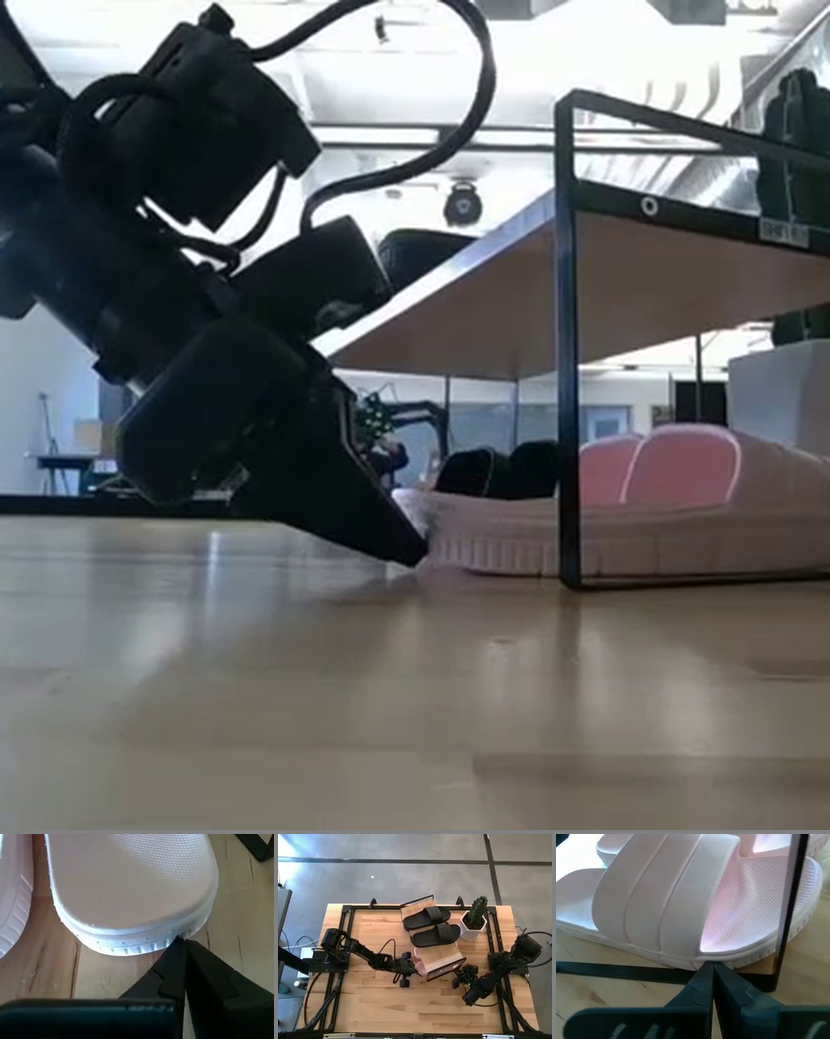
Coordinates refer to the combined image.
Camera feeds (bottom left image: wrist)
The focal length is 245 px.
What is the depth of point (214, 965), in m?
0.078
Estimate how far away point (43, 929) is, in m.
0.131
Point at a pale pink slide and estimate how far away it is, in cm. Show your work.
Position in the image: (127, 861)
Endpoints: (49, 869), (209, 840)
Span in pixels = √((209 - 49)² + (869 - 840)²) = 163 px
Physical span ≈ 8.4 cm
Distance from the camera = focal length × physical span / span in pixels = 245 × 8.4 / 163 = 12.6 cm
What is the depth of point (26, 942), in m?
0.128
